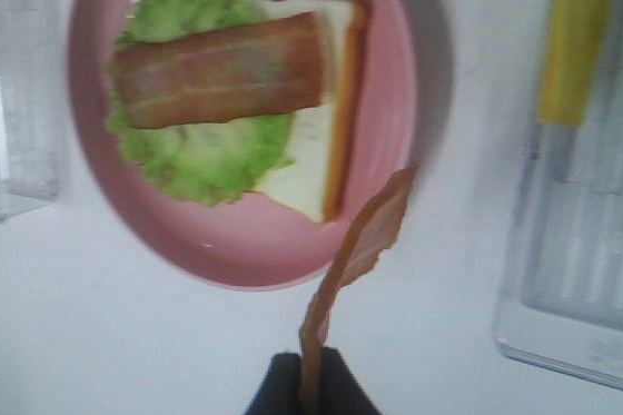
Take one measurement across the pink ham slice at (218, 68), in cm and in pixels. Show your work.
Physical size ≈ 4.3 cm
Edges: (212, 31), (228, 119)
Apparent size = sqrt((228 - 212)^2 + (119 - 31)^2) = 89 px
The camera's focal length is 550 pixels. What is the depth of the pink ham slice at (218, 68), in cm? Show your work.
Depth = focal length * physical size / apparent size = 550 * 4.3 / 89 = 26.6 cm
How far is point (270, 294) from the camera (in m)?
0.34
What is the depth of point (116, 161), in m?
0.33
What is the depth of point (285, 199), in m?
0.29
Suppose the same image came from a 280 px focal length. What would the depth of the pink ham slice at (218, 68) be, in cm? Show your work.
Depth = focal length * physical size / apparent size = 280 * 4.3 / 89 = 13.5 cm
